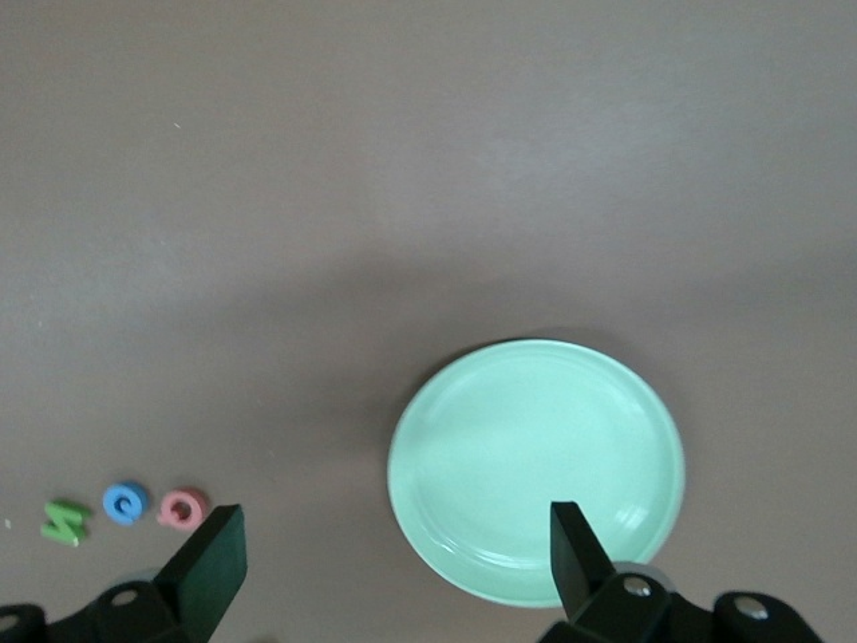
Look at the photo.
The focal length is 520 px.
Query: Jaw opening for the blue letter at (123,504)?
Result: 3.5cm
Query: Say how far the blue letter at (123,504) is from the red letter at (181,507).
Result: 4.4cm
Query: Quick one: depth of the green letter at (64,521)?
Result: 41.0cm
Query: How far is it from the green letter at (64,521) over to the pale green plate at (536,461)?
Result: 37.5cm
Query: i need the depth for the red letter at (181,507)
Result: 40.8cm
